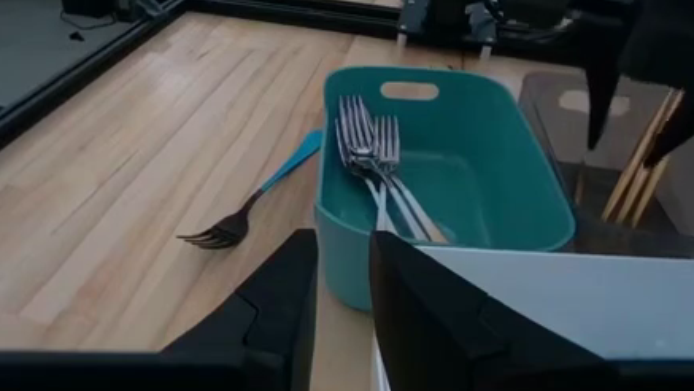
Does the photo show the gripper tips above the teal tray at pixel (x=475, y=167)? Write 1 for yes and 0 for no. 0.
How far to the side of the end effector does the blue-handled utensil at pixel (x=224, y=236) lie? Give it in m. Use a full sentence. The left-right offset of the blue-handled utensil at pixel (x=224, y=236) with respect to the end effector is 0.068m to the left.
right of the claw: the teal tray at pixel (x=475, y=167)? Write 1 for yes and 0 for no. 1
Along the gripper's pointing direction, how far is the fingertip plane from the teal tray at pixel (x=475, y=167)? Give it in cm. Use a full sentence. The approach-axis offset between the TCP and the teal tray at pixel (x=475, y=167) is 32.1cm.
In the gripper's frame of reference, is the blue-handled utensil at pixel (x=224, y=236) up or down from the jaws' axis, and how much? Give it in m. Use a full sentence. The gripper's vertical error to the blue-handled utensil at pixel (x=224, y=236), expressed in its own frame, is 0.117m down.
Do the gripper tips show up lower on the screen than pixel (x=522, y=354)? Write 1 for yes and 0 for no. 0.
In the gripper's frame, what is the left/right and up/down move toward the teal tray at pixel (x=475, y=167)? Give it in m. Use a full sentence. In the tool frame, pointing the fingers straight at the teal tray at pixel (x=475, y=167) calls for a shift of 0.137m to the right and 0.094m down.
